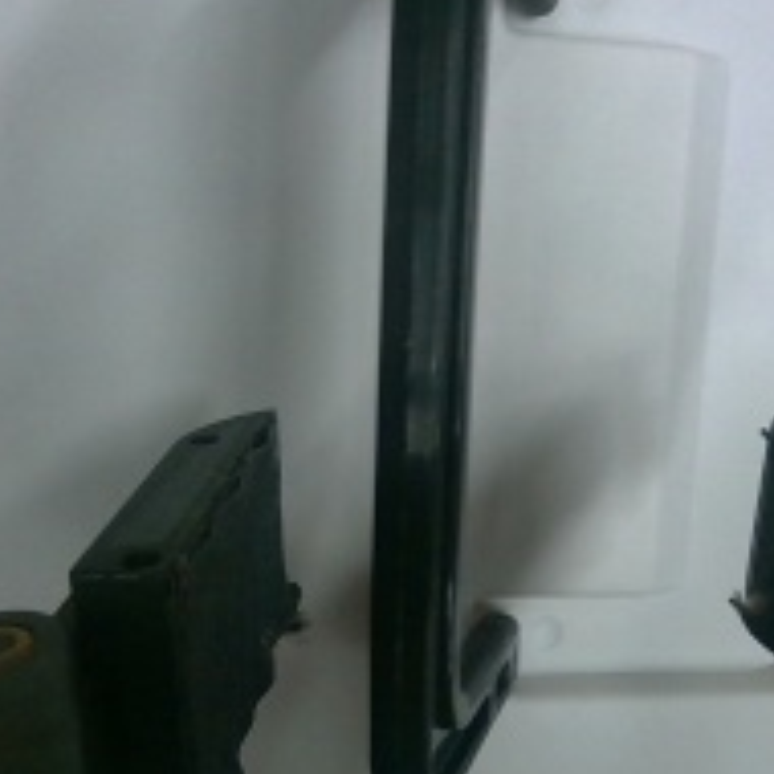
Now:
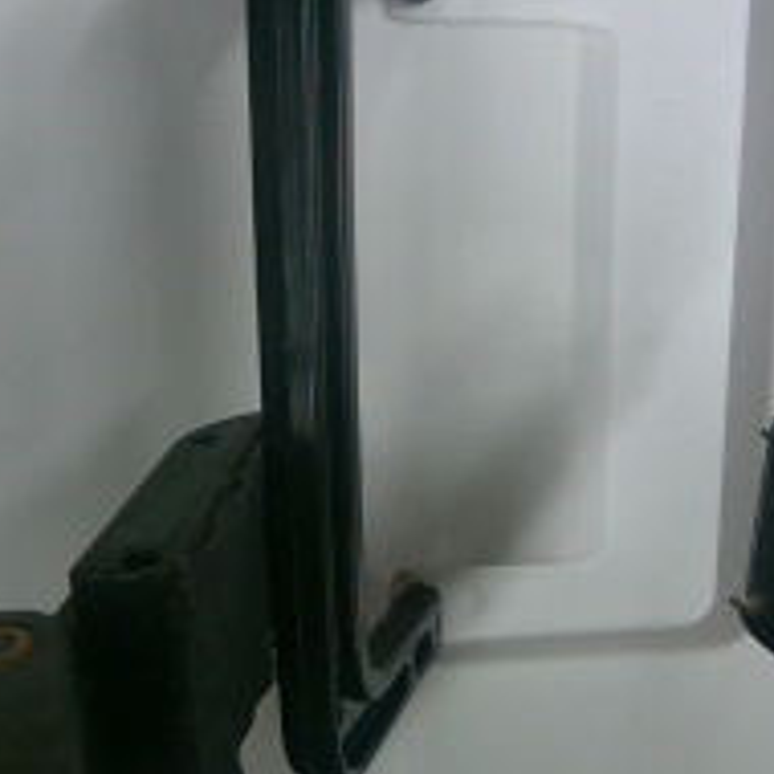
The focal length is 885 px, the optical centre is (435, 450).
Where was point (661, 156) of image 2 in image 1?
[765, 186]
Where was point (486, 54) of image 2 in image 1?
[598, 72]
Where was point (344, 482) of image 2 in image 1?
[466, 498]
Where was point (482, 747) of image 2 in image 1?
out of view
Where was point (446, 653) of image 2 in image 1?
[520, 686]
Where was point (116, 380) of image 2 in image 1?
[195, 384]
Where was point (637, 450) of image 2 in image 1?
[725, 483]
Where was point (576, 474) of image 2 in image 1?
[662, 505]
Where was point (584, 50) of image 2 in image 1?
[695, 75]
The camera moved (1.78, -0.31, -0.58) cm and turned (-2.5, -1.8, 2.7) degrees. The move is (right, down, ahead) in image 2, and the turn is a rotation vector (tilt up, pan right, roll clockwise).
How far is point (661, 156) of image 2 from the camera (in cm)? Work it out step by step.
Match in image 1: (765, 186)
Lens distortion: small
Without the rotation = (765, 186) rotated by (2.5, 1.8, -2.7) degrees = (788, 123)
Disparity in x = 788 - 661 = 127 px
Pixels from centre = 788 - 435 = 353 px
Depth = (focal length × move right - pixels from centre × move ahead) / disparity = (885 × 1.78 - 353 × (-0.58)) / 127 = (1575.3 - (-204.74)) / 127 = 1780.04 / 127 = 14.0 cm
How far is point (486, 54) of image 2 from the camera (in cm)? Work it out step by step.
Match in image 1: (598, 72)
Lens distortion: small
Without the rotation = (598, 72) rotated by (2.5, 1.8, -2.7) degrees = (611, 15)
Disparity in x = 611 - 486 = 125 px
Pixels from centre = 611 - 435 = 176 px
Depth = (focal length × move right - pixels from centre × move ahead) / disparity = (885 × 1.78 - 176 × (-0.58)) / 125 = (1575.3 - (-102.08)) / 125 = 1677.38 / 125 = 13.4 cm
